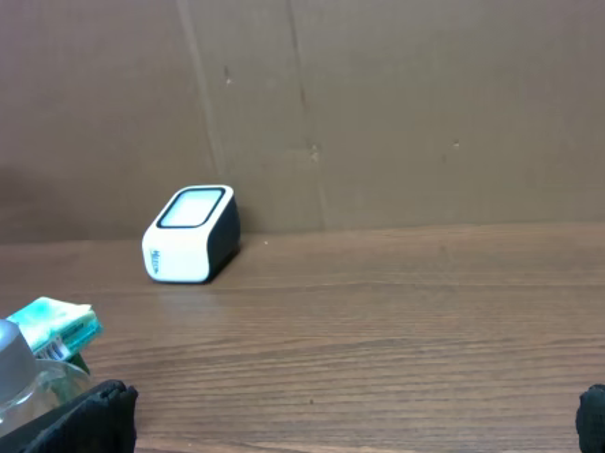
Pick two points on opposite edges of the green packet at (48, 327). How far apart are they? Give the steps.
Physical size ≈ 5.3 cm
Edge pixels: (9, 316), (91, 339)
Apparent size = √((91 - 9)² + (339 - 316)²) = 85 px
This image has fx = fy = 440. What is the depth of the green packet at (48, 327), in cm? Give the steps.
Depth = focal length · physical size / apparent size = 440 · 5.3 / 85 = 27.4 cm
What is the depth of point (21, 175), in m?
0.692
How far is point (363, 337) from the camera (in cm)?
41.7
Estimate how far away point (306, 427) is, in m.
0.326
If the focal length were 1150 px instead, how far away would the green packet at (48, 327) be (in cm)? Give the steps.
Depth = focal length · physical size / apparent size = 1150 · 5.3 / 85 = 71.7 cm
